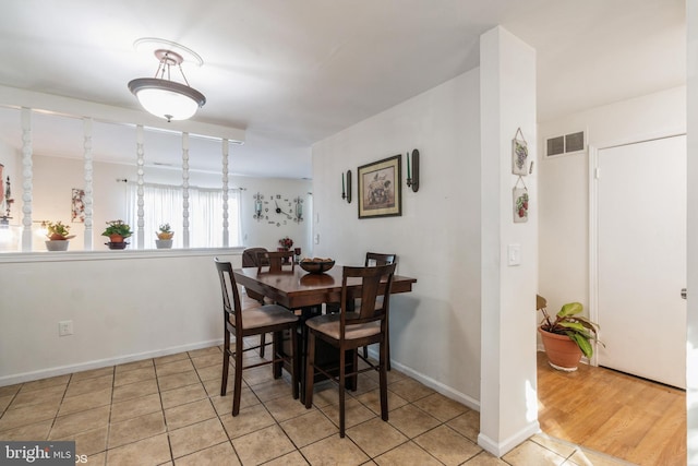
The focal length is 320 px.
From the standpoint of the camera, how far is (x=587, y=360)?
287 centimetres

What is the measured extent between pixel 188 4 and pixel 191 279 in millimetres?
2413

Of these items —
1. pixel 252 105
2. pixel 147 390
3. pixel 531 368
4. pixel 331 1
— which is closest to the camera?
pixel 331 1

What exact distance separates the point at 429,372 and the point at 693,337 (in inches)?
64.2

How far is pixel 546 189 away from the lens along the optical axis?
3.11 metres

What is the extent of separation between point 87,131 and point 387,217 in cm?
277

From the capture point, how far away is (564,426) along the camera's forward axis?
6.42 feet

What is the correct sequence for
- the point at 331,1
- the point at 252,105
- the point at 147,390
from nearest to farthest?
the point at 331,1, the point at 147,390, the point at 252,105

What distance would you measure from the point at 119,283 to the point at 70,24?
79.6 inches

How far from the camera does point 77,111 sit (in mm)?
2746

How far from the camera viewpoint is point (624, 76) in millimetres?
2234

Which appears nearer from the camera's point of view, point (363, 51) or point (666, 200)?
point (363, 51)

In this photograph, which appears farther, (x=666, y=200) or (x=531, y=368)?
(x=666, y=200)

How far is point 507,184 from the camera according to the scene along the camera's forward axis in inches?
67.8

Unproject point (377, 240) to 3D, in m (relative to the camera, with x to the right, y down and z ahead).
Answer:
(0.28, 0.07, 3.03)

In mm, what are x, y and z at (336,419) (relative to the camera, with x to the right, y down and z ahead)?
(-79, 1173, 1993)

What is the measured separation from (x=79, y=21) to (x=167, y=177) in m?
4.46

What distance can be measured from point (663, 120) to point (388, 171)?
2.13 meters

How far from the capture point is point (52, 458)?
1.66 m

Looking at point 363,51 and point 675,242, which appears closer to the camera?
point 363,51

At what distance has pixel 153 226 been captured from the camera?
5.54 meters

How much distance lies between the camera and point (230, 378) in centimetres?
255

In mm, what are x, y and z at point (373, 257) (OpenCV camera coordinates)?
(219, 214, 2830)
